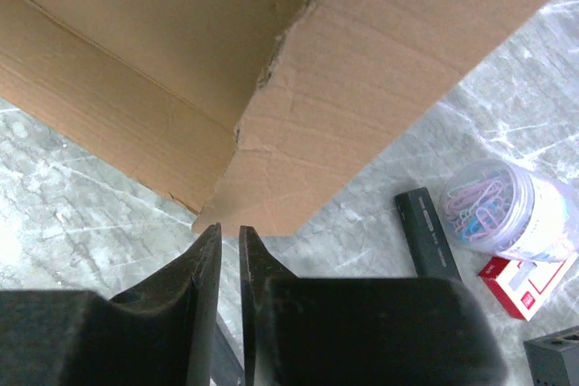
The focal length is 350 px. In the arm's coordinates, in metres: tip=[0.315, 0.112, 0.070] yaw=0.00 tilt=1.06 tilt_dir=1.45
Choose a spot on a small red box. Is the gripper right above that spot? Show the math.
Small red box: pixel (528, 281)
Spot straight below the gripper: (212, 240)
Gap right in the picture: about 0.219 m
Gap up in the picture: about -0.027 m
Picture right, in the arm's axes = (cos(yaw), sin(yaw)) = (cos(0.00), sin(0.00)) = (1.000, 0.000)
Picture up, in the arm's axes = (-sin(yaw), cos(yaw)) = (0.000, 1.000)
Move = gap right * picture right + gap up * picture up = 0.219 * (1.000, 0.000) + (-0.027) * (0.000, 1.000) = (0.219, -0.027) m
Goal = tip + move = (0.315, 0.112) + (0.219, -0.027) = (0.534, 0.085) m
Distance to move = sqrt(0.219^2 + (-0.027)^2) = 0.221 m
Lined up (within 0.02 m)? 0.221 >= 0.02, so no
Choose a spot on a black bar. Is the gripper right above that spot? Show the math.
Black bar: pixel (428, 233)
Spot straight below the gripper: (212, 240)
Gap right in the picture: about 0.141 m
Gap up in the picture: about 0.005 m
Picture right, in the arm's axes = (cos(yaw), sin(yaw)) = (cos(0.00), sin(0.00)) = (1.000, 0.000)
Picture up, in the arm's axes = (-sin(yaw), cos(yaw)) = (0.000, 1.000)
Move = gap right * picture right + gap up * picture up = 0.141 * (1.000, 0.000) + 0.005 * (0.000, 1.000) = (0.141, 0.005) m
Goal = tip + move = (0.315, 0.112) + (0.141, 0.005) = (0.456, 0.117) m
Distance to move = sqrt(0.141^2 + 0.005^2) = 0.141 m
Lined up (within 0.02 m)? 0.141 >= 0.02, so no
